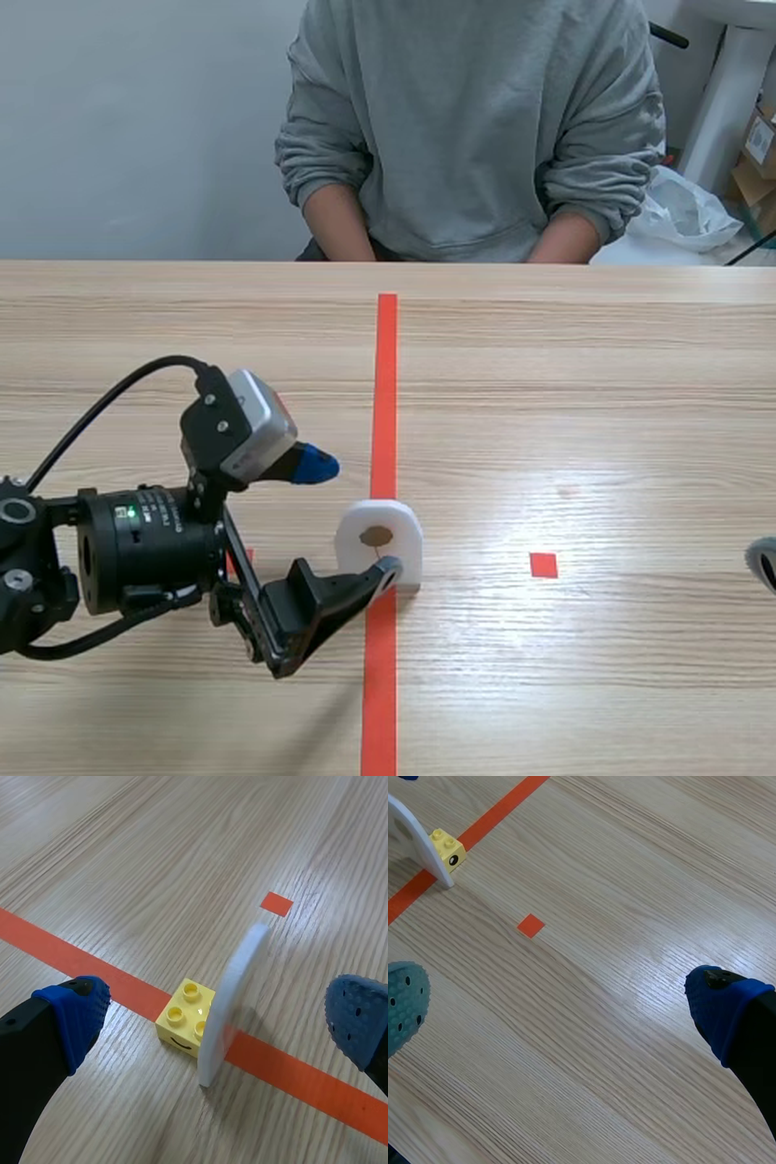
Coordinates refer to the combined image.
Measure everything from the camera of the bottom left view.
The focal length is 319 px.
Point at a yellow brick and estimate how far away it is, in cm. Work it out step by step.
Location: (186, 1016)
Endpoints: (172, 1046), (202, 985)
Span in the image = √((202 - 172)² + (1046 - 985)²) = 68 px
True span ≈ 3.5 cm
Depth = focal length × true span / span in the image = 319 × 3.5 / 68 = 16.4 cm
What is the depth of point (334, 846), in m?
0.271
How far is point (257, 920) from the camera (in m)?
0.223
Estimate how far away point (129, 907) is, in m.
0.227
